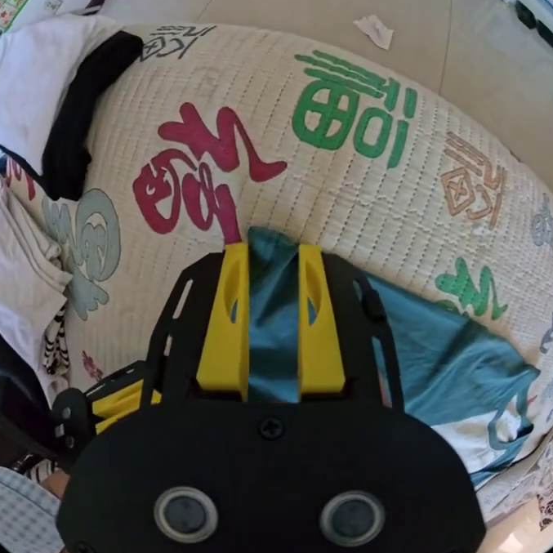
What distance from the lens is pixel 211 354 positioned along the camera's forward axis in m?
0.07

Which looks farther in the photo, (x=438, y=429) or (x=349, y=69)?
(x=438, y=429)

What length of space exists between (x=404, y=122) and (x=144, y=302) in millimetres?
232

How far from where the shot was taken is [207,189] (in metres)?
0.14

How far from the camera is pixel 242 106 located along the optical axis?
12.3cm

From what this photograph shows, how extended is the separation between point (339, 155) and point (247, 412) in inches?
5.47

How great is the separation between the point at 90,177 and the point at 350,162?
21.3 cm

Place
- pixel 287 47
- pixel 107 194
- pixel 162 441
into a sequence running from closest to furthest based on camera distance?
pixel 162 441 → pixel 287 47 → pixel 107 194

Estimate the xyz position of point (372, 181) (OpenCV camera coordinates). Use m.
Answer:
(0.060, -0.058, 0.128)

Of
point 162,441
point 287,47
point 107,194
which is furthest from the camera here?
point 107,194

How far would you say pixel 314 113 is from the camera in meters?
0.12

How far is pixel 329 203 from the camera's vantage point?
134 millimetres

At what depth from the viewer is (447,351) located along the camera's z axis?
0.482 feet

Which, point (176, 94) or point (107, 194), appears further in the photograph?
point (107, 194)

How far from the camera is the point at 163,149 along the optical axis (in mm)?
135

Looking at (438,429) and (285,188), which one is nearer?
(285,188)

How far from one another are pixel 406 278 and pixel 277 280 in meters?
0.09

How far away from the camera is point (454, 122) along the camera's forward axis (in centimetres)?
11.3

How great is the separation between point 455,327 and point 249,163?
189 millimetres

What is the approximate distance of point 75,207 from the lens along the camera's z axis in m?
0.16

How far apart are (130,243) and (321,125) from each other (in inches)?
6.41

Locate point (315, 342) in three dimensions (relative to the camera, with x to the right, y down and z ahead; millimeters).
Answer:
(13, 21, 72)

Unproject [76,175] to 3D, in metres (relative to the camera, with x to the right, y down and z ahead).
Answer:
(-0.178, -0.084, 0.143)
